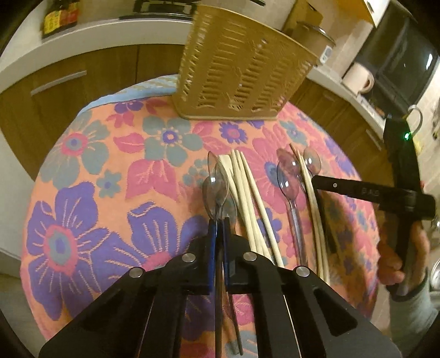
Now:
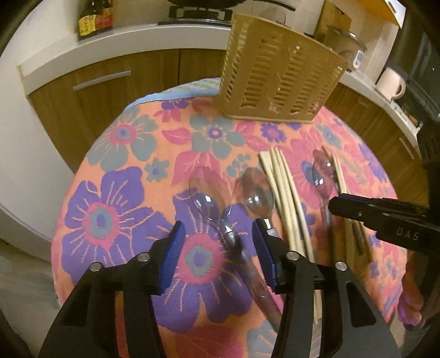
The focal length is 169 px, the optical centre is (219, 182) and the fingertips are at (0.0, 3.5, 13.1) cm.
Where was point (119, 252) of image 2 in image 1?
[82, 278]
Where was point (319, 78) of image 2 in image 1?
[285, 73]
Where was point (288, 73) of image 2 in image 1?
[251, 69]
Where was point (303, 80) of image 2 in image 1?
[267, 76]
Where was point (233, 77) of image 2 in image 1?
[191, 74]
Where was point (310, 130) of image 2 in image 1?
[273, 128]
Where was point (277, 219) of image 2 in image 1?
[240, 229]
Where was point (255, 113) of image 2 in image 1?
[214, 111]
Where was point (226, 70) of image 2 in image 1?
[184, 66]
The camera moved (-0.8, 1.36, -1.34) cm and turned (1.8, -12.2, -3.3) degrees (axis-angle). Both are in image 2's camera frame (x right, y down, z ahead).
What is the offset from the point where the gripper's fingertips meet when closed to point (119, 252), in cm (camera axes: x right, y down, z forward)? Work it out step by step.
Same point in image 1: (82, 278)
Lens distortion: too large to triangulate
Depth: about 11.4 cm
Right of the camera: about -8.3 cm
Down from the camera: about 5.8 cm
From the fingertips = (right, down, depth) - fingertips = (-8.3, 5.8, 11.4) - (0.0, 3.5, 13.1) = (-8.3, 2.3, -1.7) cm
Between the fingers? no
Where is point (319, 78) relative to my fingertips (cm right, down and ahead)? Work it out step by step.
Same point in image 1: (285, 73)
Lens distortion: too large to triangulate
Depth: about 18.0 cm
Right of the camera: about 14.6 cm
Down from the camera: about -15.2 cm
From the fingertips = (right, down, depth) - fingertips = (14.6, -15.2, 18.0) - (0.0, 3.5, 13.1) = (14.6, -18.7, 4.9) cm
Between the fingers? no
